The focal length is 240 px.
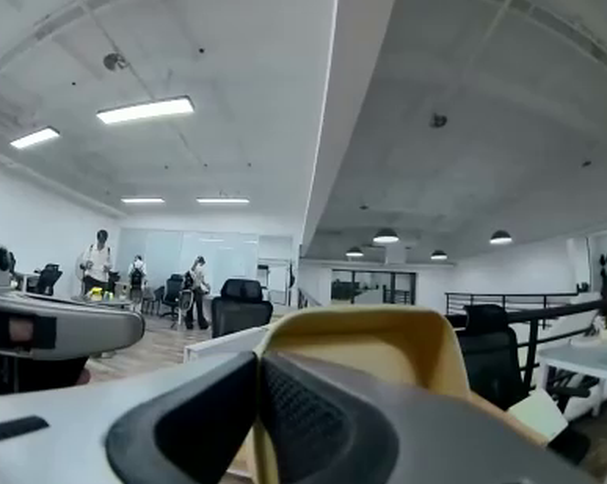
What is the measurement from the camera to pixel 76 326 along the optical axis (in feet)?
0.31

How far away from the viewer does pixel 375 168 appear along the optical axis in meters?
4.04

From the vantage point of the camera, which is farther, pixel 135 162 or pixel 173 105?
pixel 135 162

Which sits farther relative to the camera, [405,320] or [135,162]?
[135,162]

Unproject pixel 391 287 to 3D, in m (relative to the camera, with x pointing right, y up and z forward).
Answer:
(2.231, -1.141, 5.921)

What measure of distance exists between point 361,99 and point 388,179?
3.44 meters

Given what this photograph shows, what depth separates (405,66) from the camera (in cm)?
210.8

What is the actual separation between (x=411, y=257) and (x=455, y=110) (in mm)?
4027

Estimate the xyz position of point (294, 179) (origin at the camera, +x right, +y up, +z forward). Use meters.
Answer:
(-0.185, 1.379, 5.093)

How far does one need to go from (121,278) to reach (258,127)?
4.89 m

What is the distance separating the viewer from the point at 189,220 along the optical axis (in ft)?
17.69

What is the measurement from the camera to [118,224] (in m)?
5.08

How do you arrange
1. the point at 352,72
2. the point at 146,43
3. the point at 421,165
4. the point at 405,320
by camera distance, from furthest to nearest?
the point at 421,165 > the point at 146,43 > the point at 352,72 > the point at 405,320

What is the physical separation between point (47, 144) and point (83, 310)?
5.95 m

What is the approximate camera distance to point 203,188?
17.790ft

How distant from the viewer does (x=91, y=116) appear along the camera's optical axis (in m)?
2.56

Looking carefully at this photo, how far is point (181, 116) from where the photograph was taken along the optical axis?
9.814 feet

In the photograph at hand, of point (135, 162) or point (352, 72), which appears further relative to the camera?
point (135, 162)

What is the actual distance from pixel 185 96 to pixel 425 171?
12.888 ft

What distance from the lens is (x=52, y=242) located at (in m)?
3.19

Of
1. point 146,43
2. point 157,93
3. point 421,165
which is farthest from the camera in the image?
point 421,165

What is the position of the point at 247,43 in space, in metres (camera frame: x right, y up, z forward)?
(-0.507, 2.087, 1.961)

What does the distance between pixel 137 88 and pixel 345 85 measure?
297.7cm
